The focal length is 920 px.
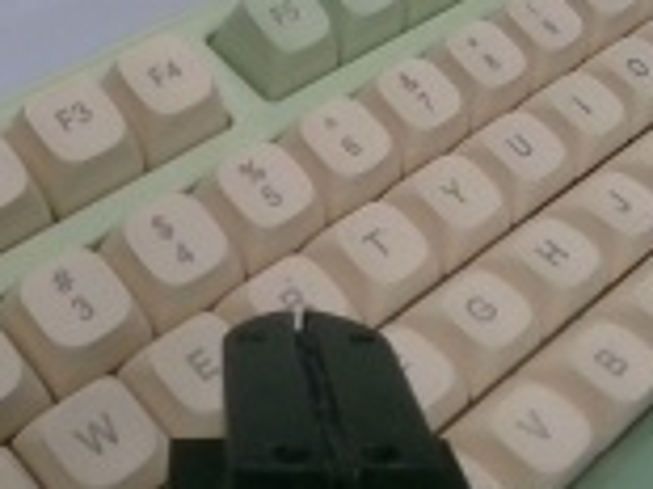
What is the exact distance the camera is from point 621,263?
0.168 metres

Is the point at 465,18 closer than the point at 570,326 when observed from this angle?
No

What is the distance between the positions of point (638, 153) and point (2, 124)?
0.387 feet

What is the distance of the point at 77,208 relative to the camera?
149mm

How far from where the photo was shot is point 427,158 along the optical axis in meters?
0.172

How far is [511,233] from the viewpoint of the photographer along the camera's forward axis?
0.167 meters

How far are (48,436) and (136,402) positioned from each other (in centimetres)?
1.4

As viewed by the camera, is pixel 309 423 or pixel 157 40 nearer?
pixel 309 423

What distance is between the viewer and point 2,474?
115 millimetres

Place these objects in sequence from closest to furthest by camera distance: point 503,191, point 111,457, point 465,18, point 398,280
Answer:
point 111,457 < point 398,280 < point 503,191 < point 465,18

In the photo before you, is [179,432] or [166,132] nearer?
[179,432]

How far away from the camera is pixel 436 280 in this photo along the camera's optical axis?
15.8cm

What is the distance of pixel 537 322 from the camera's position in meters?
0.154

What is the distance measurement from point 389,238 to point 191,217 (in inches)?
1.31

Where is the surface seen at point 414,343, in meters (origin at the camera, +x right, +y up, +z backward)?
(0.013, -0.016, -0.144)

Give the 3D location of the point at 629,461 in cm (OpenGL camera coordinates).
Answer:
(4.5, -3.3, -14.1)

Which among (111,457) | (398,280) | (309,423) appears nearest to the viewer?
(309,423)

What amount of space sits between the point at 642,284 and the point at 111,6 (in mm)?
140

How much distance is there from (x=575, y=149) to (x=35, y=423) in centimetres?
11.3

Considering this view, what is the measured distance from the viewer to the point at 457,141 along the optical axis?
0.177 meters

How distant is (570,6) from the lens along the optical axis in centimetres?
20.4

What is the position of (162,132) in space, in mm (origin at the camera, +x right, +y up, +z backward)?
(-28, 19, -156)
